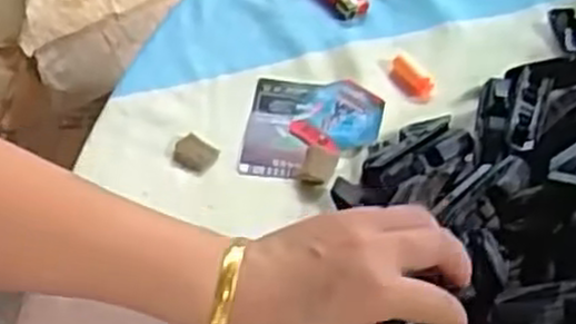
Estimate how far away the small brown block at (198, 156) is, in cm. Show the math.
Endpoints: (176, 141), (213, 164)
Real size: about 3.0 cm
Apparent size = sqrt((213 - 176)^2 + (164 - 141)^2) = 44 px
Focal length: about 840 px
Distance from the camera = focal length * real size / apparent size = 840 * 3.0 / 44 = 57.3 cm
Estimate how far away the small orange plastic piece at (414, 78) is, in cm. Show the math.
Endpoints: (389, 62), (431, 97)
Real size: about 3.9 cm
Apparent size = sqrt((431 - 389)^2 + (97 - 62)^2) = 55 px
Distance from the camera = focal length * real size / apparent size = 840 * 3.9 / 55 = 59.6 cm
